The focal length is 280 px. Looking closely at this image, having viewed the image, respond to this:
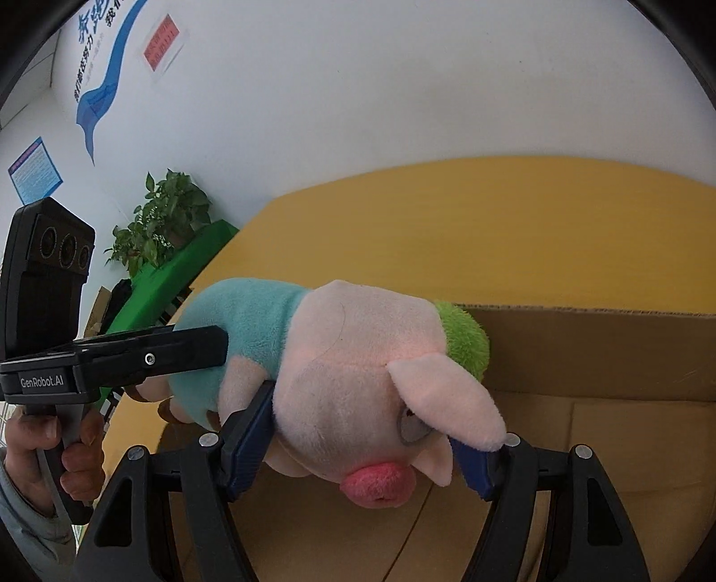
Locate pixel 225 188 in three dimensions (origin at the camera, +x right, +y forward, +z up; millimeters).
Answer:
(-457, 796, 417)

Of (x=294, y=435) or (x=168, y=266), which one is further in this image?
(x=168, y=266)

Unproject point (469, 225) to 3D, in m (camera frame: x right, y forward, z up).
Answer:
(0.127, 0.288, 0.097)

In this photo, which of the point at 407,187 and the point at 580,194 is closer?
the point at 580,194

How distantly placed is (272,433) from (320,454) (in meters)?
0.021

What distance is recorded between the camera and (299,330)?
10.3cm

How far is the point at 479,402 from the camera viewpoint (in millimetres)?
74

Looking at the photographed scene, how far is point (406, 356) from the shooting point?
90mm

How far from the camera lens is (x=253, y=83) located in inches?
17.56

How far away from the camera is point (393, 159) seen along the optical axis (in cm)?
50.9

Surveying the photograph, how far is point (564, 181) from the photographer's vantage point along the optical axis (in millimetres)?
273

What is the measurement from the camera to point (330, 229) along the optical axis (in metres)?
0.421

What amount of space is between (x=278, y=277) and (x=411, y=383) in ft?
1.105

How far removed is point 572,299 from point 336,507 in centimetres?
23.0

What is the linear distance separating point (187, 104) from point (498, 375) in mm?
977

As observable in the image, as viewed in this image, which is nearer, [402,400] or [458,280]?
[402,400]

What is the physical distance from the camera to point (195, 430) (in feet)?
0.501
